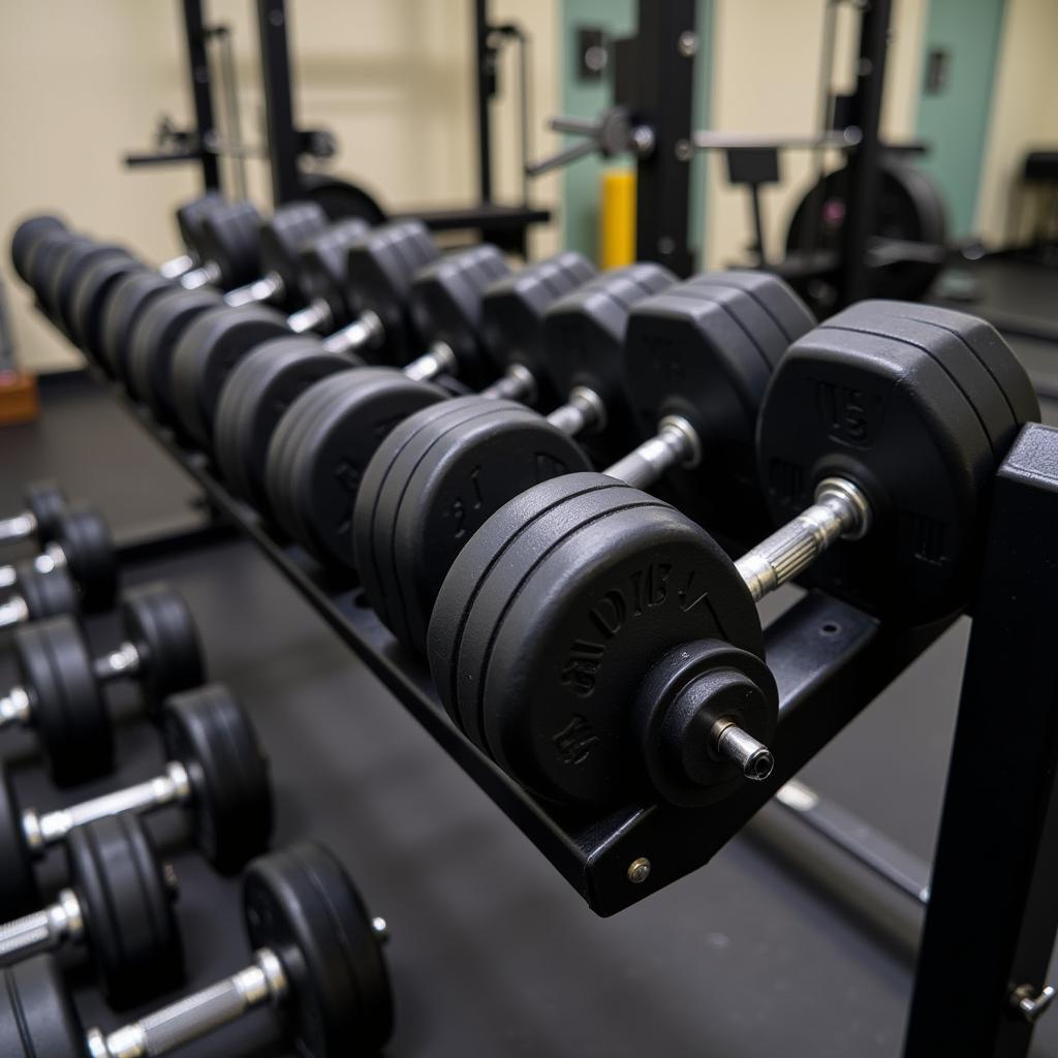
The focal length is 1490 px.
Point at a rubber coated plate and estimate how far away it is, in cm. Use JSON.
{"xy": [584, 629], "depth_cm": 73.1}
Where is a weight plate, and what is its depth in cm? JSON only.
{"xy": [889, 461], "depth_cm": 83.2}
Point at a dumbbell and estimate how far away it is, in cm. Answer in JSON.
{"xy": [668, 607], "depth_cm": 74.7}
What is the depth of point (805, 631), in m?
0.895
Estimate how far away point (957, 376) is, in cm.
81.4
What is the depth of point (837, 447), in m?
0.858
